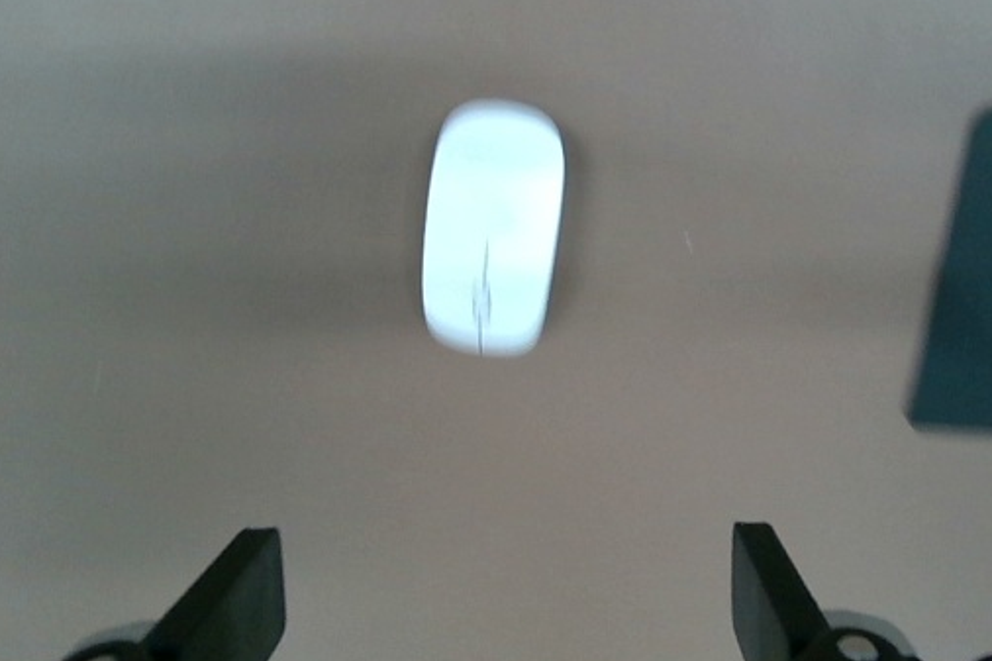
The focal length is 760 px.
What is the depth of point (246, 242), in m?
0.362
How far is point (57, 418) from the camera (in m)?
0.398
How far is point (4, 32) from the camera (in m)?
0.335
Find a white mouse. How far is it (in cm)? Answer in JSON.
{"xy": [498, 169], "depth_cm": 33.8}
